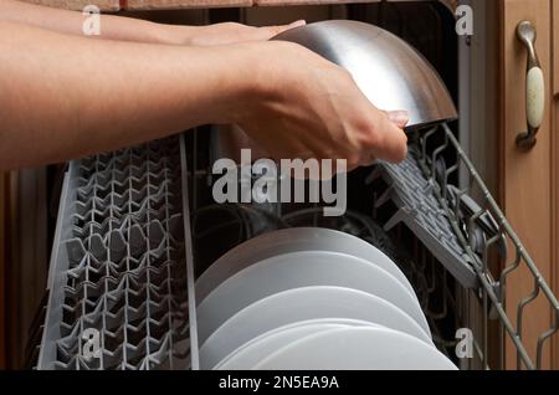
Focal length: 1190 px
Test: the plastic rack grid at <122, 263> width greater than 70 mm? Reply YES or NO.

YES

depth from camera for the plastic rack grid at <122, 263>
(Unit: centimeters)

About 127.6 cm from the camera.

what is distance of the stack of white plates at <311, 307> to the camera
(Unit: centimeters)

Roughly 112.1 cm from the viewpoint.

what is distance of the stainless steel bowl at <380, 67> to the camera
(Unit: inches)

50.6 in from the camera.

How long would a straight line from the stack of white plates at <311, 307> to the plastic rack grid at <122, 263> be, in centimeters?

I'd say 25.4 cm.

